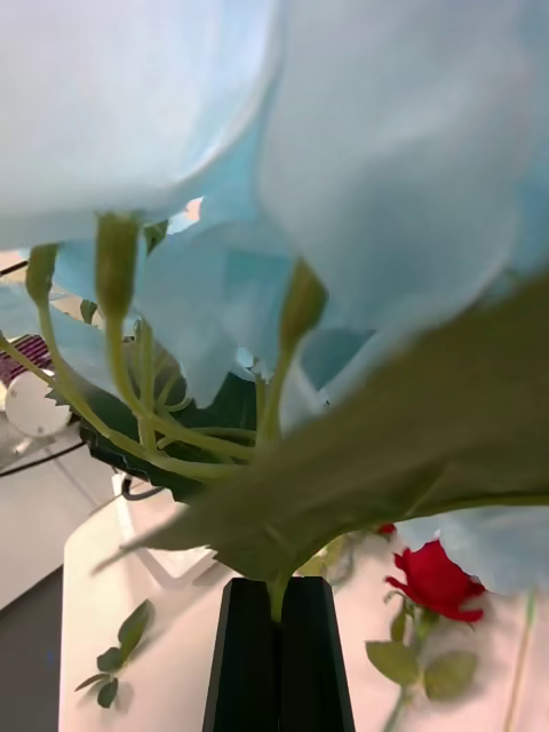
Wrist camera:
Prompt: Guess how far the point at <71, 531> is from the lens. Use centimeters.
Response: 236 centimeters

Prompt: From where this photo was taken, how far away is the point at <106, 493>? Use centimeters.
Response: 238 centimeters

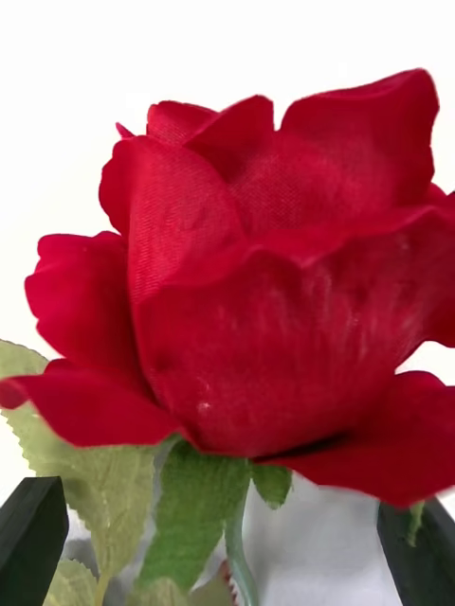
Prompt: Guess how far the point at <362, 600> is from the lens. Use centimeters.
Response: 10 centimeters

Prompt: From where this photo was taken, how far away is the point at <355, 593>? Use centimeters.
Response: 11 centimeters

